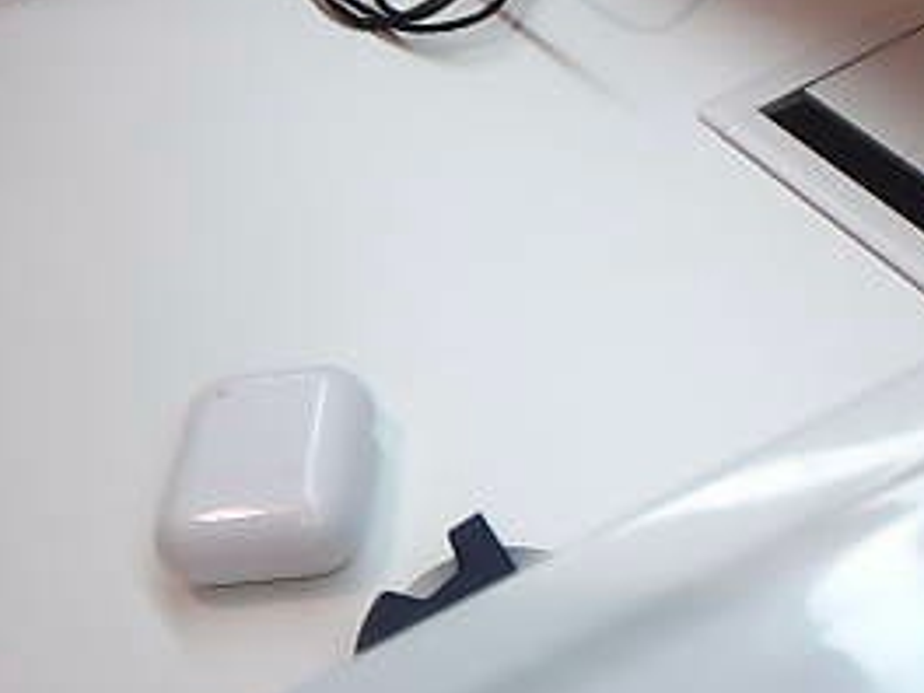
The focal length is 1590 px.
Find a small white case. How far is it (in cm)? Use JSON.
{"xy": [267, 498], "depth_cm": 34.0}
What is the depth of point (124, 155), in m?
0.469
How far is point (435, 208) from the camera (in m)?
0.433
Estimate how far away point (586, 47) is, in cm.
47.7
